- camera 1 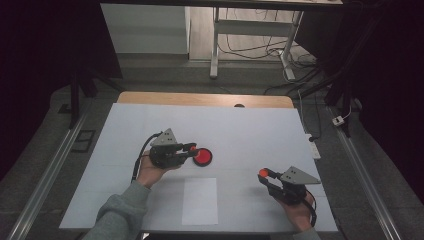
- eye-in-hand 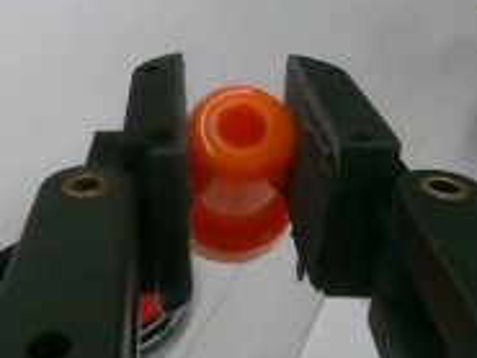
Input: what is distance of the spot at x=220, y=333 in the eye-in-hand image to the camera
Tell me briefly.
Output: Around 21.3 centimetres.
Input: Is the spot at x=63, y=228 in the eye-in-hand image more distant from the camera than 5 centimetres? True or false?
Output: true
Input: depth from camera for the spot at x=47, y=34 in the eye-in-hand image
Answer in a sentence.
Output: It's about 31.3 centimetres away.
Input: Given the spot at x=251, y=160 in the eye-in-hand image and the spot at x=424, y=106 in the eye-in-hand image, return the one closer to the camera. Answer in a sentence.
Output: The spot at x=251, y=160 in the eye-in-hand image is nearer the lens.
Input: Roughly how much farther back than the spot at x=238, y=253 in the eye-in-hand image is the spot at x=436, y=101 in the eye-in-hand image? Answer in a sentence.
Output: The spot at x=436, y=101 in the eye-in-hand image is 22.2 centimetres farther back.
